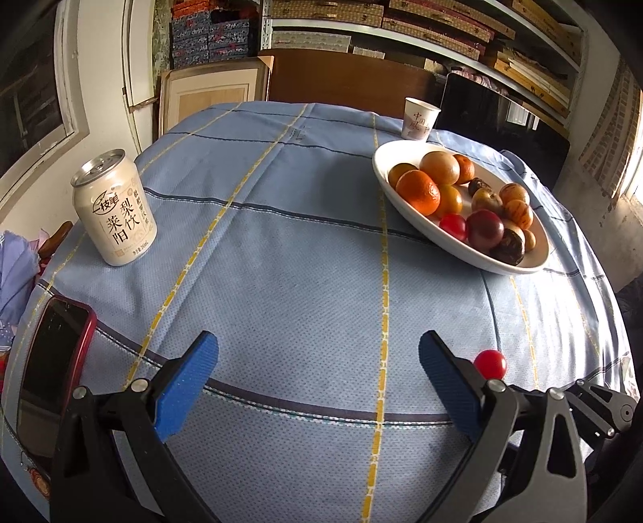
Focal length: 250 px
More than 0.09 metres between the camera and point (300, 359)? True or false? True
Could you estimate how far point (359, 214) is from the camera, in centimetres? About 24.4 centimetres from the camera.
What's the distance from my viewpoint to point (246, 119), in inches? 16.2 inches or so.
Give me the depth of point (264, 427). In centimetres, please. Around 11.8 centimetres.
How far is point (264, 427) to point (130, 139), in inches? Best guess: 59.1 inches.
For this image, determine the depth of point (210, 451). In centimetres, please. Looks like 10.2 centimetres.
